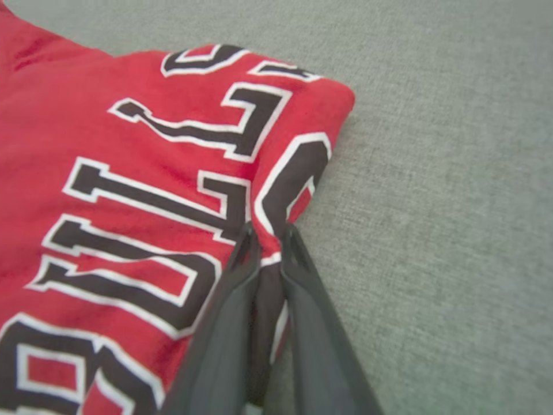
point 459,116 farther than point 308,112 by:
23mm
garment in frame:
yes
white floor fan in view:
no
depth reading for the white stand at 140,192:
no white stand in this image
